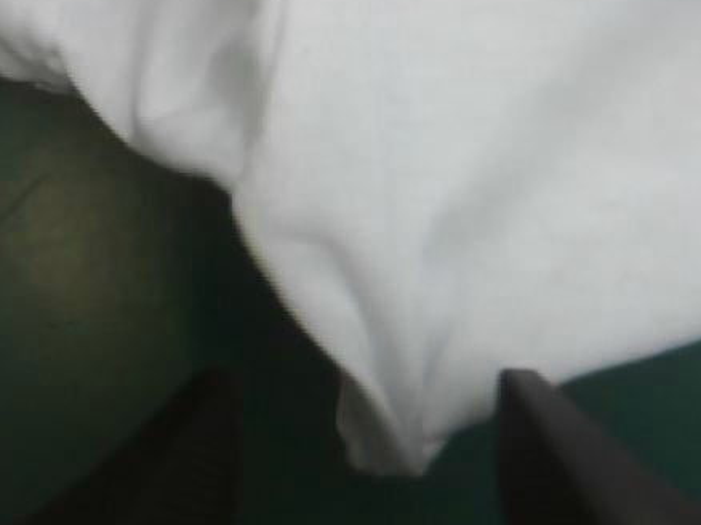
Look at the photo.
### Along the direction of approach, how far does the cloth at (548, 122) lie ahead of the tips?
~3.2 cm.

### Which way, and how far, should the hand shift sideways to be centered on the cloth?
Right 3.0 cm.

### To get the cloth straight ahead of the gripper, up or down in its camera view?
Up.

